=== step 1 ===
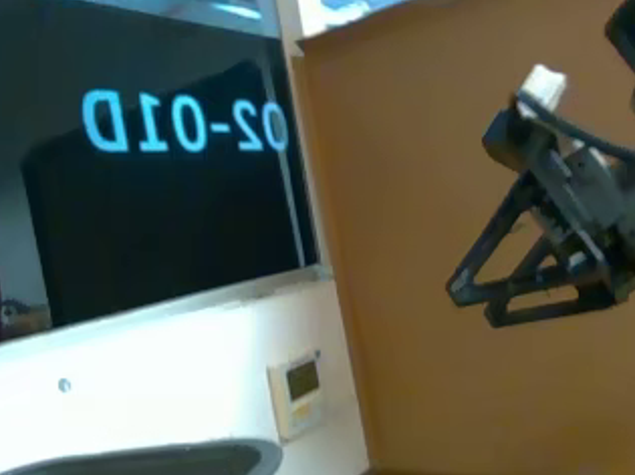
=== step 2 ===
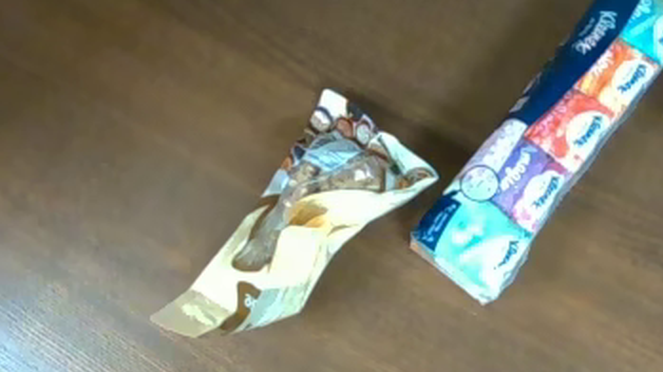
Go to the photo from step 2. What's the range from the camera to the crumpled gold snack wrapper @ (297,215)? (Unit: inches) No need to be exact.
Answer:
about 17 in
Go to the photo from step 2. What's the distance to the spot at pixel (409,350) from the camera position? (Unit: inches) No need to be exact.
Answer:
about 18 in
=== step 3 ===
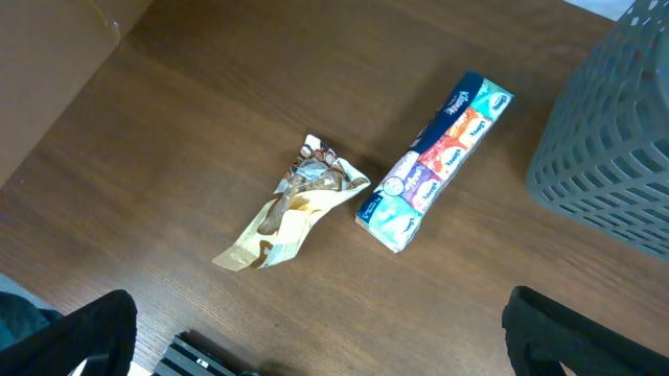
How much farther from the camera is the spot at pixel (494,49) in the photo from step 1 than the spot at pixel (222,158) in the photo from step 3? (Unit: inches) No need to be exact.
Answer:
20 in
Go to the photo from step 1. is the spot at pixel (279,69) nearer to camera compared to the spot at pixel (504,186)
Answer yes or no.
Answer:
no
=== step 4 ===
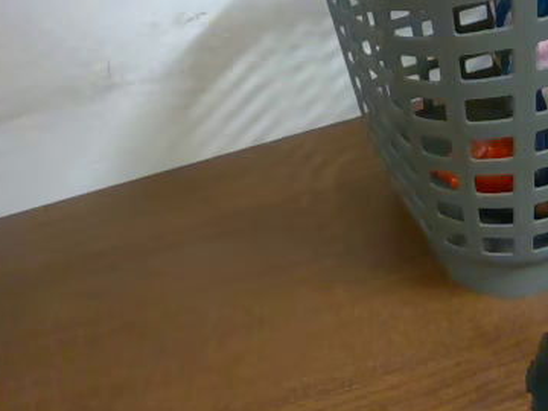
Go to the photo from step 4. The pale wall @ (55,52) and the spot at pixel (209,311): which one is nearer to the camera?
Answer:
the spot at pixel (209,311)
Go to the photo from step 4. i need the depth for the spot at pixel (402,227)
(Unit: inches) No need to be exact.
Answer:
about 16 in
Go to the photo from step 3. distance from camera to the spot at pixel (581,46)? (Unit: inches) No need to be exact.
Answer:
about 21 in
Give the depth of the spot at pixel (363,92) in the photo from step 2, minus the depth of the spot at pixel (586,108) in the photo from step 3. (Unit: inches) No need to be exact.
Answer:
6 in
